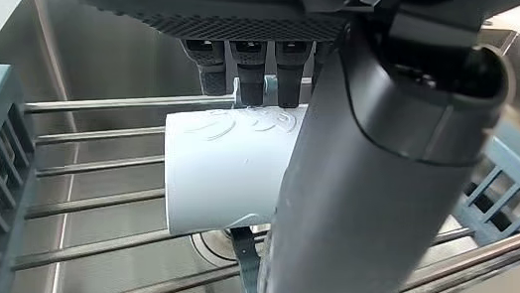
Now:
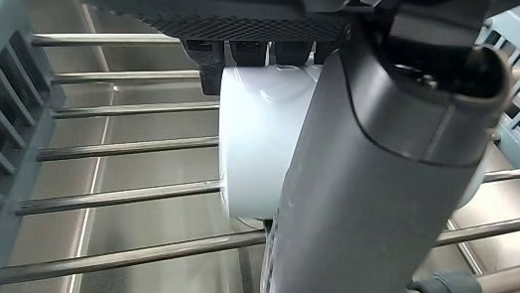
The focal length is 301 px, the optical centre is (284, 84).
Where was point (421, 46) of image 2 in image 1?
on the gripper
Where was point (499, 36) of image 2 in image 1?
hidden
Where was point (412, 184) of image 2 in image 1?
on the gripper
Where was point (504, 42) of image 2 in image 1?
hidden
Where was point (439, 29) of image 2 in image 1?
on the gripper
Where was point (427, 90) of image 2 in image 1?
on the gripper
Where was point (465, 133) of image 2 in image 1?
on the gripper
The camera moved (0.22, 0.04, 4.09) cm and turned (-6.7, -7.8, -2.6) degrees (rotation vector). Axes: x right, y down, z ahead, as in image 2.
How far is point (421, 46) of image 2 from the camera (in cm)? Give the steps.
Same point in image 1: it moves with the camera, so can't triangulate
Depth ≈ 6.8 cm
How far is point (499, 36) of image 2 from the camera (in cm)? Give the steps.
Same point in image 1: hidden, so can't triangulate
Depth ≈ 24.4 cm
